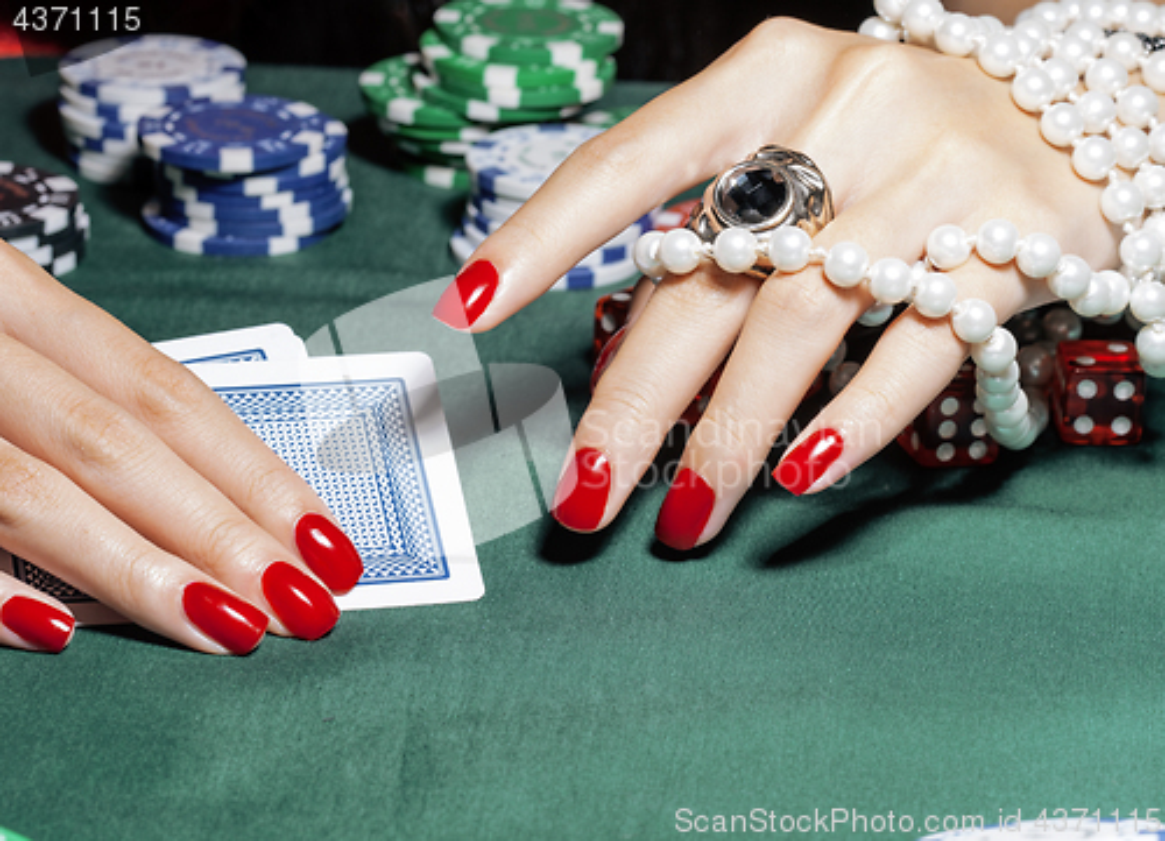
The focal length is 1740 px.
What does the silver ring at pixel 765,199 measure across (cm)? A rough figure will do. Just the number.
2
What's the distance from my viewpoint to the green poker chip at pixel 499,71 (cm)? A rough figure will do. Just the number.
37
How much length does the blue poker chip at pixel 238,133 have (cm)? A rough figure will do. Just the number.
4
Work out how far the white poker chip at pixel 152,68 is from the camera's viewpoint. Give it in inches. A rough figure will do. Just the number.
15
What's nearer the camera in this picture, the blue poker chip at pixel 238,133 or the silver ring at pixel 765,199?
silver ring
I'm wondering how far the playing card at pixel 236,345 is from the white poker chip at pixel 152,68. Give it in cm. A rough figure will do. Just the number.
12
